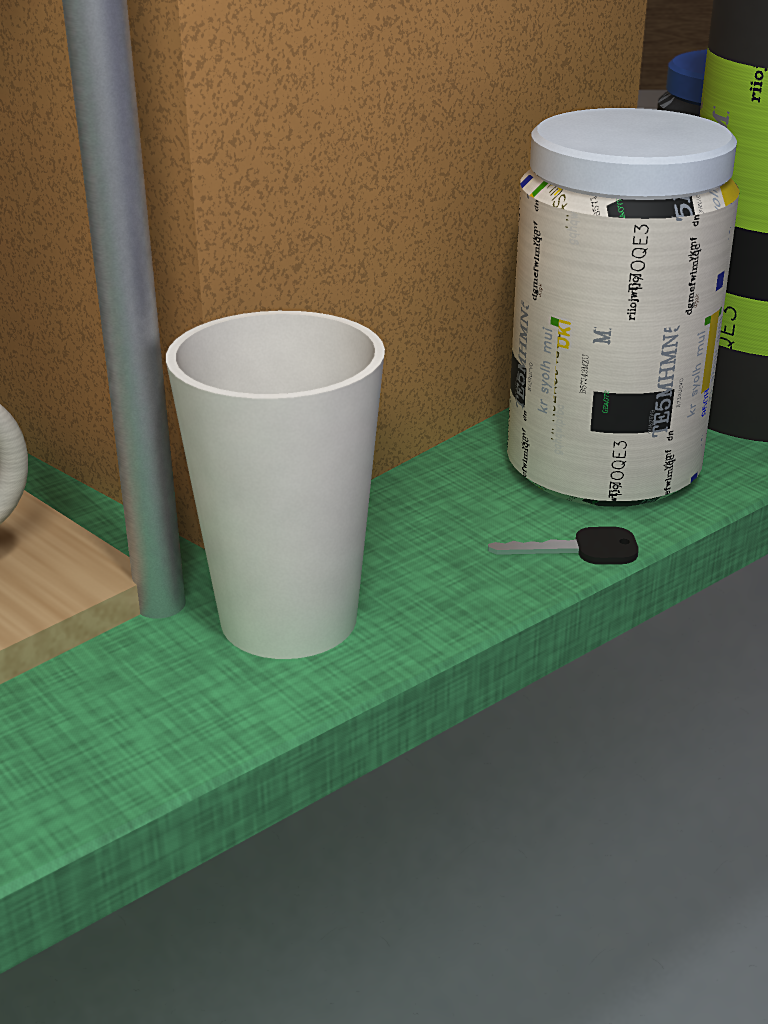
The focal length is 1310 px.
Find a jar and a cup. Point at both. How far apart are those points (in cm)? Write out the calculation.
Jar: at (619, 302), depth ≈ 47.3 cm
Cup: at (280, 470), depth ≈ 39.2 cm
Offset in the image plane ≈ 13.2 cm
Depth offset = 47.3 − 39.2 = 8.1 cm
Total distance = √(offset in the image plane² + depth offset²) = √(13.2² + 8.1²) = 15.5 cm
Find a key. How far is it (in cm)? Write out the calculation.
Location: (585, 544)
Edge pixels: (488, 550), (636, 544)
Apparent size = √((636 − 488)² + (550 − 544)²) = 148 px
Real size ≈ 5.6 cm
Depth = focal length × real size / apparent size = 1310 × 5.6 / 148 = 49.6 cm
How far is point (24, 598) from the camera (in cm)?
44.6
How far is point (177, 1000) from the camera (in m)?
1.071
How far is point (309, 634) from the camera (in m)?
0.432
